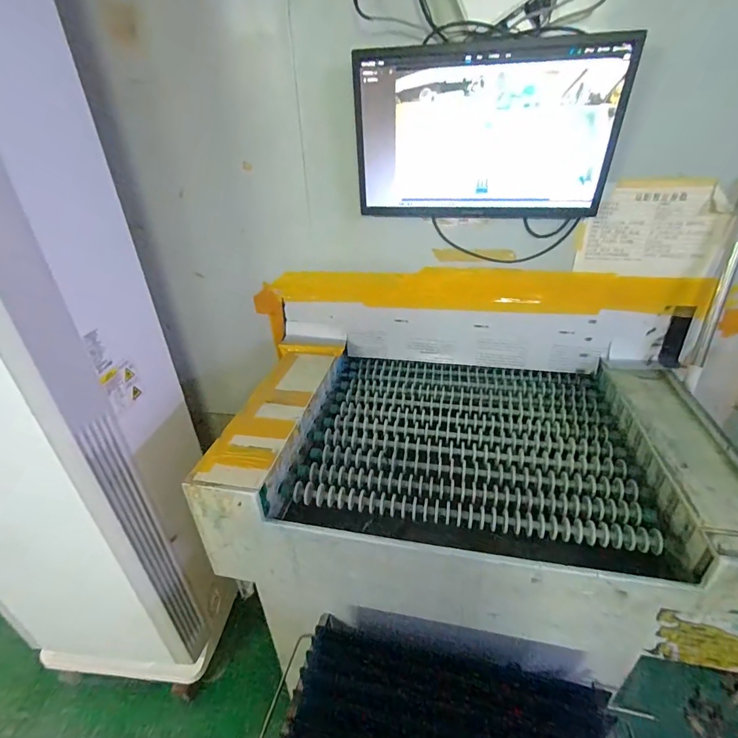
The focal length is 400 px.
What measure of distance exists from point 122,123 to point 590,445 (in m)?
1.396

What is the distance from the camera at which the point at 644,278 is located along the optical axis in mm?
1014

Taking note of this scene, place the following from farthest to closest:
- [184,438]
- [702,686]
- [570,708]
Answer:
[184,438] > [702,686] > [570,708]

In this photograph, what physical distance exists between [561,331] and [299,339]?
0.753 metres

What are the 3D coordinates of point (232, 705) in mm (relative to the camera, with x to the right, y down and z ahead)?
(-478, 1179, 1418)

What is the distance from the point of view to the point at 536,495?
790 millimetres

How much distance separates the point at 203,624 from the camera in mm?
1372

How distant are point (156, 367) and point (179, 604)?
2.440 feet

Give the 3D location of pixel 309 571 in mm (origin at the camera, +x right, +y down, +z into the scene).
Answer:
(-117, 399, 797)

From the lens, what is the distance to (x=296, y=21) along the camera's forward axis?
2.828 feet

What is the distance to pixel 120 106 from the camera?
1.023 meters

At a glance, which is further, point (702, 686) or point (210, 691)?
point (210, 691)

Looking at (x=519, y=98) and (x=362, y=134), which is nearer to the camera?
(x=519, y=98)

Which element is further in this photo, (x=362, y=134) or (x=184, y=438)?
(x=184, y=438)

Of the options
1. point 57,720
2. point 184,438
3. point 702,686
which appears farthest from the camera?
point 57,720

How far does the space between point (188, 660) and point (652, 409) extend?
5.325 ft

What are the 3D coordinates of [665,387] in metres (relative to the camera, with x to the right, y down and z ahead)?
(0.735, 0.046, 1.004)

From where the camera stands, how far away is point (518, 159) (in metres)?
0.868

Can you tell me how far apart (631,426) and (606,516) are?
0.280 meters

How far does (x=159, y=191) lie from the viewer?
112.3 centimetres

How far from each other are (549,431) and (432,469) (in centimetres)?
32.3

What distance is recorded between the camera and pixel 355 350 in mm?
1249

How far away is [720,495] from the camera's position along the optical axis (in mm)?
712
